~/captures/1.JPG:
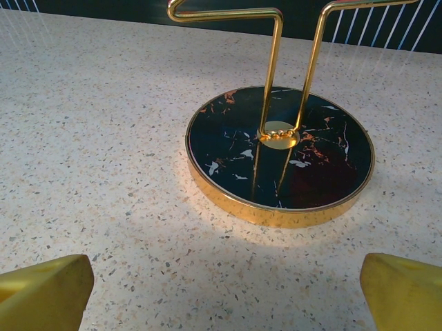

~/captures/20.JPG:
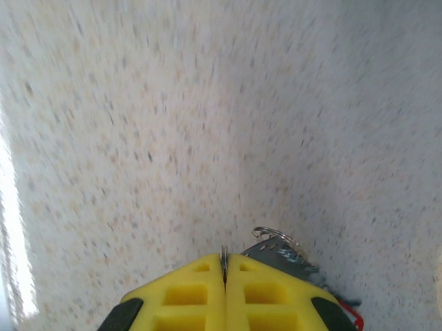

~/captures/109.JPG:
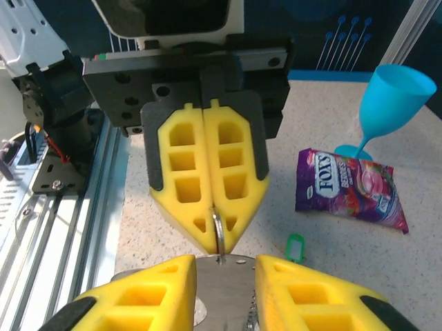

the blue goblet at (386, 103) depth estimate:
0.376 metres
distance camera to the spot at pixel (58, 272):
0.313 metres
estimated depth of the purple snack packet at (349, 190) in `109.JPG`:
0.408 metres
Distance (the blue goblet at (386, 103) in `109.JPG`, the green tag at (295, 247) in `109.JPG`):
0.239 metres
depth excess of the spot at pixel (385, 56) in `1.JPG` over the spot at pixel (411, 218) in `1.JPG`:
0.175 metres
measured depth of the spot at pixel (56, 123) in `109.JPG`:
0.361 metres
